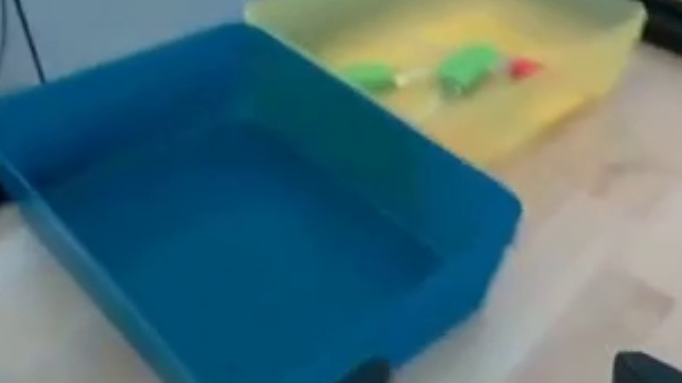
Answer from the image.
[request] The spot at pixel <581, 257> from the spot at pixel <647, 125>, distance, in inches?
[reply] 6.7 inches
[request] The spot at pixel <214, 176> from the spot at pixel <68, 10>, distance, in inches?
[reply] 87.9 inches
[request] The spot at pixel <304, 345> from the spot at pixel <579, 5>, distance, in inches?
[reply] 14.9 inches
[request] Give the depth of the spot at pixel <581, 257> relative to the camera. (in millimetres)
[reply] 429 millimetres
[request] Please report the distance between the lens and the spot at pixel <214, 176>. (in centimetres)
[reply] 48.4 centimetres
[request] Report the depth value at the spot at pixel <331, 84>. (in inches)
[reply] 17.9 inches
